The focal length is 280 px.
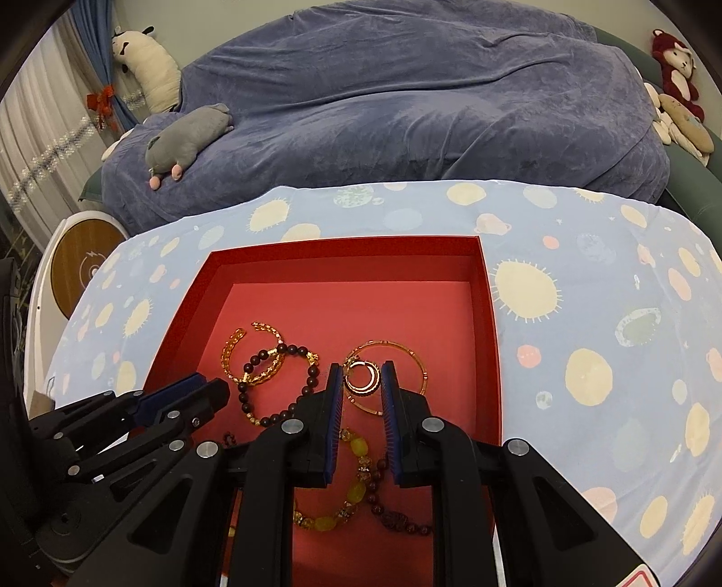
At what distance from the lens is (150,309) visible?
293mm

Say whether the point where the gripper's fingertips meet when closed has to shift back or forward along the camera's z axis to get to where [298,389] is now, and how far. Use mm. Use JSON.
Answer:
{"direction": "forward", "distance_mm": 67}

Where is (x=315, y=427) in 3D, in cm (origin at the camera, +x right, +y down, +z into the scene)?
(-1.5, 3.9, 8.1)

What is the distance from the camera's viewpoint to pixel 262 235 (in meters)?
0.326

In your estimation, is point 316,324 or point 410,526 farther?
point 316,324

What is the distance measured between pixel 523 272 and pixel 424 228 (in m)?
0.110

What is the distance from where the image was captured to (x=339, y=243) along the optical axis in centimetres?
21.4

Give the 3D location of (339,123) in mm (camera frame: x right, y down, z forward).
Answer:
(-67, -516, 679)

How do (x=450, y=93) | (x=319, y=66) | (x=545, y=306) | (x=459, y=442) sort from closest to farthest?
(x=459, y=442) < (x=545, y=306) < (x=450, y=93) < (x=319, y=66)

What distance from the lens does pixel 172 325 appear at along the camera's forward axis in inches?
7.73

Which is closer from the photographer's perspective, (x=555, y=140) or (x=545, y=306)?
(x=545, y=306)

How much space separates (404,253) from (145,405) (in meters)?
0.201

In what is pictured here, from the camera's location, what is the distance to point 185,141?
2.458ft

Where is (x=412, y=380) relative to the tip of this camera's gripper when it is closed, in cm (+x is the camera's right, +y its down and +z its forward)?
(3.3, 1.6, 5.5)

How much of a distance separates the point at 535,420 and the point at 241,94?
1492mm

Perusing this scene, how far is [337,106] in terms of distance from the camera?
77.1 cm

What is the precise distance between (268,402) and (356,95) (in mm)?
1081

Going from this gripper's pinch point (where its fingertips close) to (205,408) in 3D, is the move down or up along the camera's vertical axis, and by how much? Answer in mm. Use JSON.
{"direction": "down", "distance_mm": 18}

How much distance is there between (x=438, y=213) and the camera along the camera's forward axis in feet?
0.940

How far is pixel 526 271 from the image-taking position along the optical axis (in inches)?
8.64

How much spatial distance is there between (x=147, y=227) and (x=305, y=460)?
1.256m

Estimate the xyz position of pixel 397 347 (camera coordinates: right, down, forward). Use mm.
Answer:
(25, 31, 201)

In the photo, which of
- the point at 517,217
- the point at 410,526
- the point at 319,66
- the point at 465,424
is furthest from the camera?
the point at 319,66

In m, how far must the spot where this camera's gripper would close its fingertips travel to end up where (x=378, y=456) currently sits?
0.067

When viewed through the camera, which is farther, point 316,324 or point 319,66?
point 319,66

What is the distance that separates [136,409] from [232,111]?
4.580ft

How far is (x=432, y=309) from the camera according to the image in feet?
0.703
